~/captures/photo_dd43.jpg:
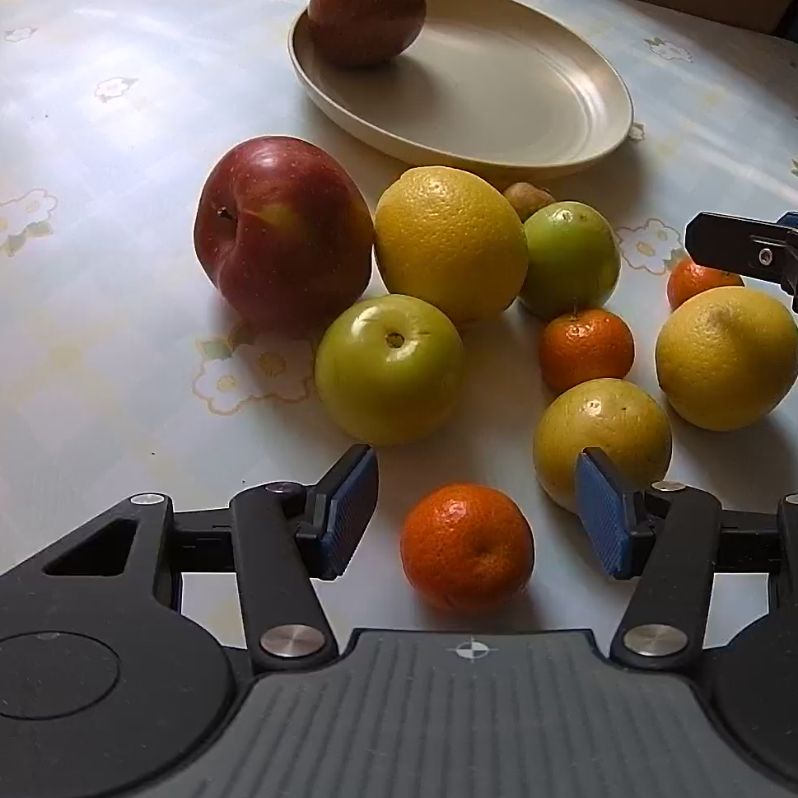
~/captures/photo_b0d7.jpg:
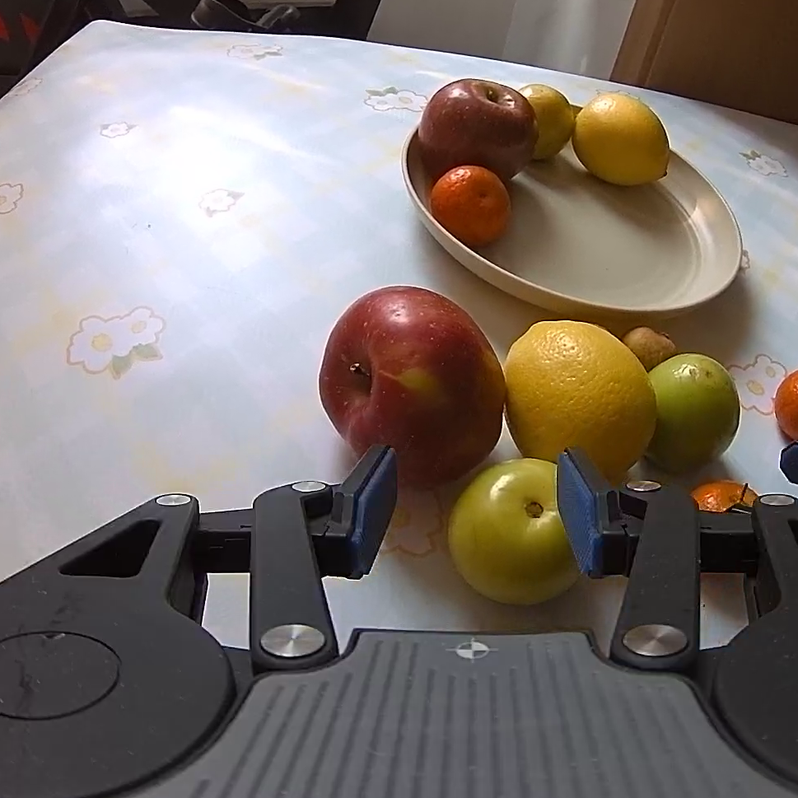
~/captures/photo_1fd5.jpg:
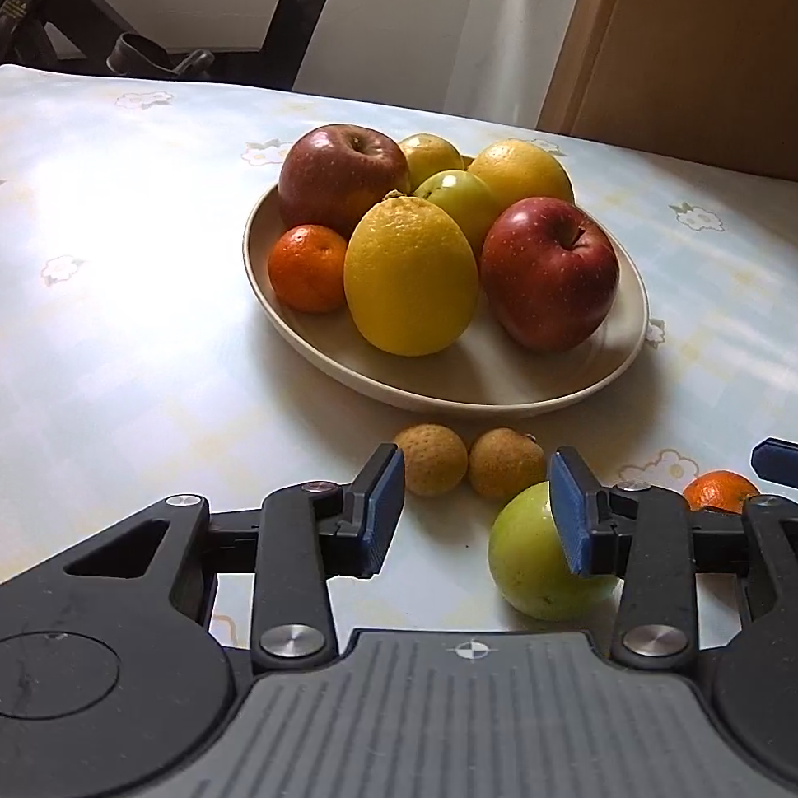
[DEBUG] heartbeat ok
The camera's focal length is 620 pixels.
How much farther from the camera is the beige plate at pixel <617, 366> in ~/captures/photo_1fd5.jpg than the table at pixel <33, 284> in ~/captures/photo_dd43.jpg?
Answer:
2.3 inches
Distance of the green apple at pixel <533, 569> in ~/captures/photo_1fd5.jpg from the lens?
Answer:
6.3 inches
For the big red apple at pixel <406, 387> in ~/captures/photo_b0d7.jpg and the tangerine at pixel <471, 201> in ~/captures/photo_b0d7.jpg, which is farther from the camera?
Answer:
The tangerine
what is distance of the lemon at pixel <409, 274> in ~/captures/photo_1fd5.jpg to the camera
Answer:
9.0 inches
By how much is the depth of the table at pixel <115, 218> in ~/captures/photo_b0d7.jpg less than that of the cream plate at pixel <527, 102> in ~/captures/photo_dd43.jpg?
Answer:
2.6 inches
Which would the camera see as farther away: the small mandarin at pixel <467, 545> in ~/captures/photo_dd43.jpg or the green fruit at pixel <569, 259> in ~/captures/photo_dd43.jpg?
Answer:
The green fruit
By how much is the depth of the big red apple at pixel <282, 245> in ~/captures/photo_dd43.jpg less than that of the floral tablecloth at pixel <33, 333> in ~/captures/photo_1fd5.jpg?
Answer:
1.6 inches
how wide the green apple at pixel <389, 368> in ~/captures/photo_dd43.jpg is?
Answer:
1.8 inches
